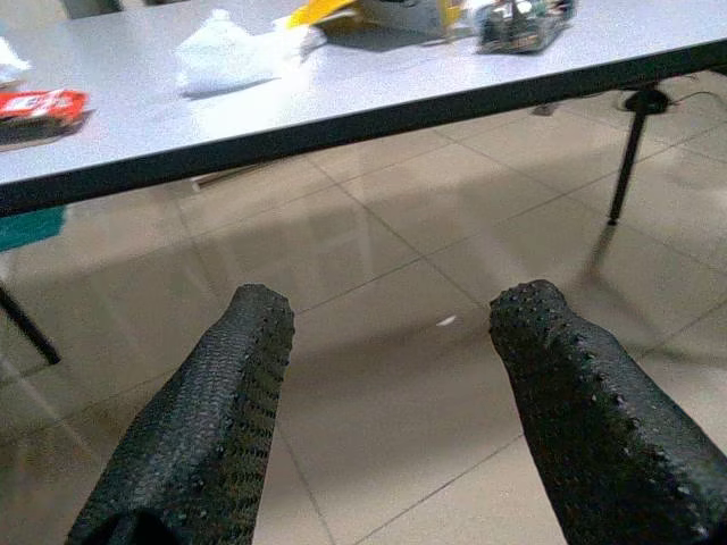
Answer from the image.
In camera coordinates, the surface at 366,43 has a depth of 41.9 cm.
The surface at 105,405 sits 96.0 cm from the camera.
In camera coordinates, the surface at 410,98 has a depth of 30.9 cm.
